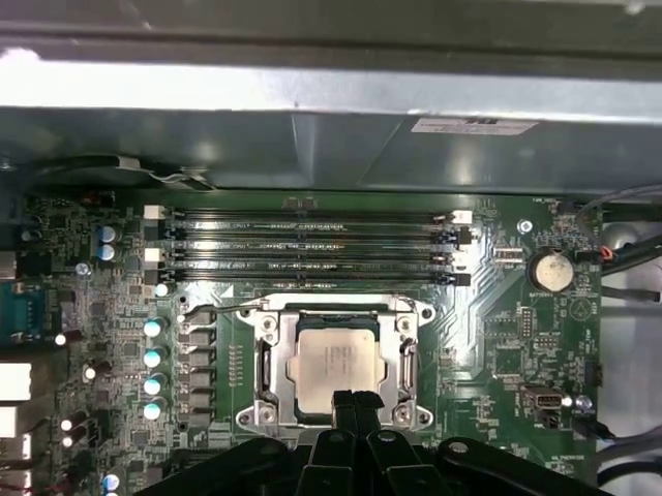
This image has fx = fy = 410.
Prompt: What width must the gripper clear to close on the round coin battery? Tell me briefly.
Response: 2.3 centimeters or so.

Prompt: Let me know the depth of the chip. Tell me briefly.
Response: Maybe 20.5 centimeters.

Prompt: Now find how far the chip at (337, 355) is from the cpu cover at (333, 310). Tell me briefly.
Response: Around 2.3 centimeters, point to point.

Prompt: What's the z-distance of the round coin battery from the camera? Tell me briefly.
Response: Roughly 21.2 centimeters from the viewpoint.

